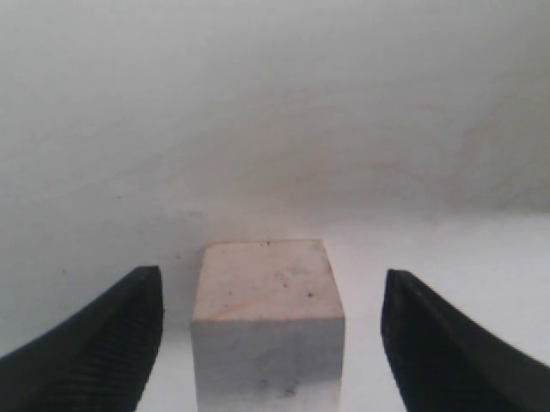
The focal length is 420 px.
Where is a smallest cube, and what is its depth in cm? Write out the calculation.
Location: (268, 324)
Endpoints: (192, 326), (344, 326)
Size in pixels = 344 - 192 = 152 px
True size: about 3.9 cm
Depth = focal length * true size / size in pixels = 420 * 3.9 / 152 = 10.8 cm
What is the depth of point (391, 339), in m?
0.112
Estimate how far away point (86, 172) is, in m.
0.130
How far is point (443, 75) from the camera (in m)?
0.125
